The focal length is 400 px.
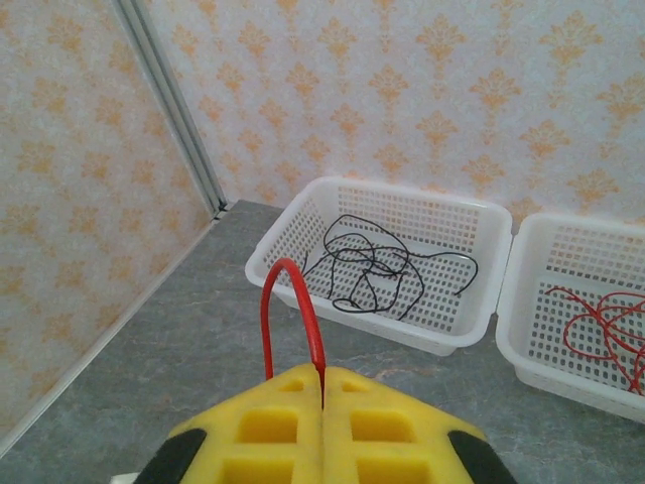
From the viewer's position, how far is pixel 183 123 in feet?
2.559

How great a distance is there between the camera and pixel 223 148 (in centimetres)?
81.2

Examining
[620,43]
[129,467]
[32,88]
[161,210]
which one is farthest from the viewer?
[161,210]

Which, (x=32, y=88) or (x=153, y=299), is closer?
(x=32, y=88)

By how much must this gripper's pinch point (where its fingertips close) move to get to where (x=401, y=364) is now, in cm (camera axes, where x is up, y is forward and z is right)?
(-14.2, 46.2, 10.6)

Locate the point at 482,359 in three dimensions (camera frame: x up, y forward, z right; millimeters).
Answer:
(-167, 542, 215)

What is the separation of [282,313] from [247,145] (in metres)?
0.339

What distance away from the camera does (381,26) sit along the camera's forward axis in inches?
19.99

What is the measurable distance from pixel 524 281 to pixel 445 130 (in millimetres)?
240

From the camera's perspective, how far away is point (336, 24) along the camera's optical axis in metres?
0.531

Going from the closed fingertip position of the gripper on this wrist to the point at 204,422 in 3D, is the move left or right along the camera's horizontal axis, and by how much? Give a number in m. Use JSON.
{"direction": "left", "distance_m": 0.021}

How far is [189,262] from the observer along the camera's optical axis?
0.775 meters

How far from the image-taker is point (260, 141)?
0.751m

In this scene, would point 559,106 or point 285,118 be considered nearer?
point 559,106

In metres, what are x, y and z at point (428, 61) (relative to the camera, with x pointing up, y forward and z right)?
(0.232, 0.511, 0.133)

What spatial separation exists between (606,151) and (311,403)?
22.19 inches

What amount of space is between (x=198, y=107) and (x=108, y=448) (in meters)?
0.589

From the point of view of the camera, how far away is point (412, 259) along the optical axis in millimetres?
682

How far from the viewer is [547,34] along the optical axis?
0.433 meters

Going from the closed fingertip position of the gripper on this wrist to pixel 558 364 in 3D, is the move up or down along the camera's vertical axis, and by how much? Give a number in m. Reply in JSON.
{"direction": "down", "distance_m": 0.130}

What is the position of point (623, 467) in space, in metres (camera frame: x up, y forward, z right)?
(-0.251, 0.431, 0.326)

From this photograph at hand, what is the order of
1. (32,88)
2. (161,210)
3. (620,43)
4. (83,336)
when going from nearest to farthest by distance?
(620,43) → (32,88) → (83,336) → (161,210)

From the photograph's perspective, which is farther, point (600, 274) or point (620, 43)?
point (600, 274)

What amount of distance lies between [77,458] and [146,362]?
0.148 metres

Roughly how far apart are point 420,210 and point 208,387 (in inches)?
17.17

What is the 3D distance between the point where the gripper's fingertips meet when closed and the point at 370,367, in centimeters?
49.4

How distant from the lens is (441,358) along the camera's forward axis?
0.552 meters
